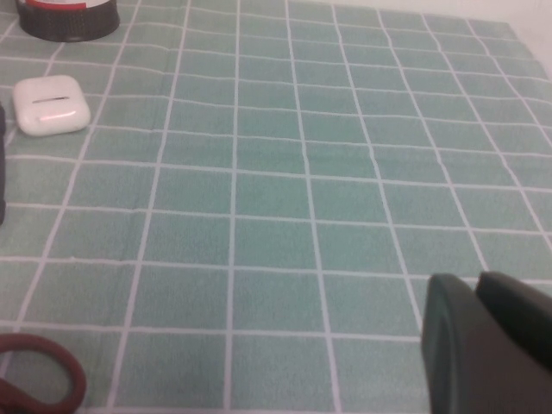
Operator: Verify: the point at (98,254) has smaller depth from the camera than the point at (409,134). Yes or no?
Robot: yes
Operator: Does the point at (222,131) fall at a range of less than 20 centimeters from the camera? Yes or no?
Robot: no
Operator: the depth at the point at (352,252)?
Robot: 34.0 centimeters
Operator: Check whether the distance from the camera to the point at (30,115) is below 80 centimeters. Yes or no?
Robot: yes
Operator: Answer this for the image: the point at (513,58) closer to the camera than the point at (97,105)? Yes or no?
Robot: no
